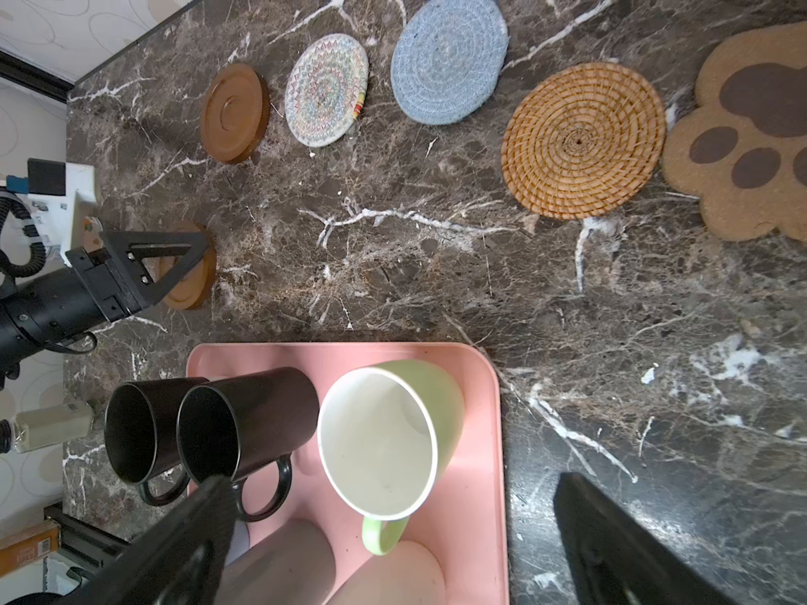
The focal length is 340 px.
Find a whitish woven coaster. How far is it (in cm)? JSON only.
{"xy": [330, 72], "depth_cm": 34.8}
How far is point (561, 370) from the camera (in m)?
0.254
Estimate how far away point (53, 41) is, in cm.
56.1
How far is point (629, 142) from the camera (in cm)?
23.5
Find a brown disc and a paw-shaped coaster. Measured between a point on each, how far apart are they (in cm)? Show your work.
Brown disc: at (236, 106), depth ≈ 40.7 cm
Paw-shaped coaster: at (774, 149), depth ≈ 20.1 cm
Offset across the image ≈ 43.8 cm
Depth offset = 40.7 − 20.1 = 20.6 cm
Total distance = √(offset across the image² + depth offset²) = √(43.8² + 20.6²) = 48.4 cm
